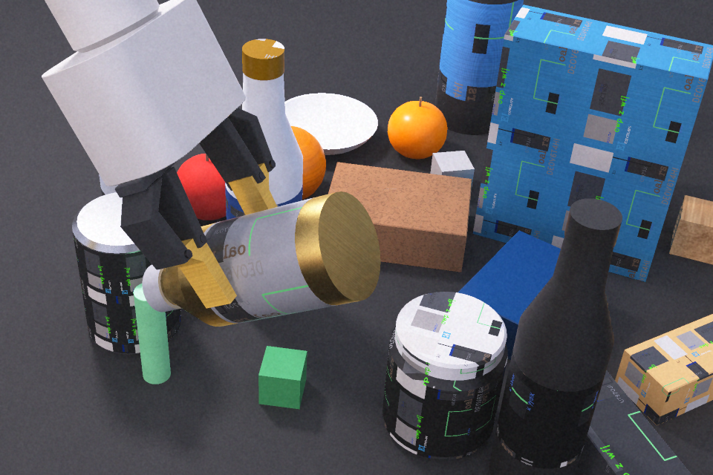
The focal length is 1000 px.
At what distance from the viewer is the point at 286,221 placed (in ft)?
1.734

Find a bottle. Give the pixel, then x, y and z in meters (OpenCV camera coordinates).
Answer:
[560,353], at (0.124, 0.070, 0.605)

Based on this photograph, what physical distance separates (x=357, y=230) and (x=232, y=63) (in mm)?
660

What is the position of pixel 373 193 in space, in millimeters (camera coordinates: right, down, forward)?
(15, -40, 899)

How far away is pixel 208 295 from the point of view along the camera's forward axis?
0.541 meters

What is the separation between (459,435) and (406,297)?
0.182m

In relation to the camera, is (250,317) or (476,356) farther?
(476,356)

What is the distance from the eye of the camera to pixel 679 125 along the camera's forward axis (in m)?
0.790

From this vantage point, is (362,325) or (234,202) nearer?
(234,202)

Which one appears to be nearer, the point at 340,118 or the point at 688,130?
the point at 688,130

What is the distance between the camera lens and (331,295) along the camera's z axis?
52.3 centimetres

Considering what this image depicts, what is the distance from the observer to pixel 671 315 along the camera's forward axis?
854mm

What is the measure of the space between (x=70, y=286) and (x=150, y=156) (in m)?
0.385

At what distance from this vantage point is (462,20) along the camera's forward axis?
991 mm

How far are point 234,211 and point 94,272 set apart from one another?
11.4 cm

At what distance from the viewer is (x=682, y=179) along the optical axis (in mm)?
1018

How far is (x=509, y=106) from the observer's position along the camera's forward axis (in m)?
0.837

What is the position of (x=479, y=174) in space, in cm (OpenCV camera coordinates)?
(12.4, -6.3, 100.6)
